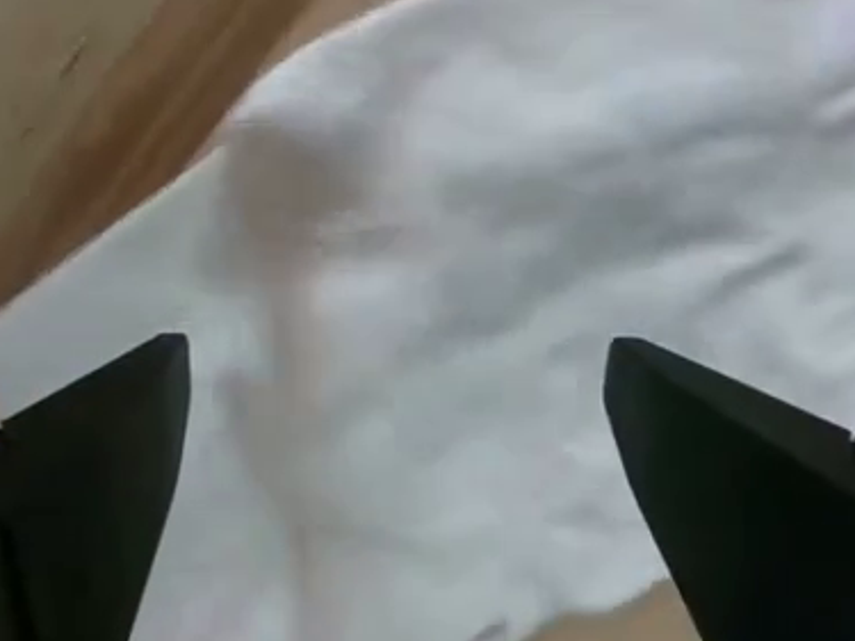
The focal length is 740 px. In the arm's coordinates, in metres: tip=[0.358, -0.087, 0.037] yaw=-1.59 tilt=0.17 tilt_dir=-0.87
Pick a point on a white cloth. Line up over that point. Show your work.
White cloth: pixel (682, 135)
Spot straight below the gripper: (369, 327)
Offset right in the picture: about 0.052 m
Offset up in the picture: about 0.034 m
Picture right, in the arm's axes = (cos(yaw), sin(yaw)) = (cos(-1.59), sin(-1.59)) = (-0.019, -1.000)
Picture up, in the arm's axes = (-sin(yaw), cos(yaw)) = (1.000, -0.019)
Move = offset right * picture right + offset up * picture up = 0.052 * (-0.019, -1.000) + 0.034 * (1.000, -0.019) = (0.033, -0.053) m
Goal = tip + move = (0.358, -0.087) + (0.033, -0.053) = (0.391, -0.140) m
Length of the move = sqrt(0.033^2 + (-0.053)^2) = 0.062 m
Lined up before the move (within 0.02 m)? 0.062 >= 0.02, so no
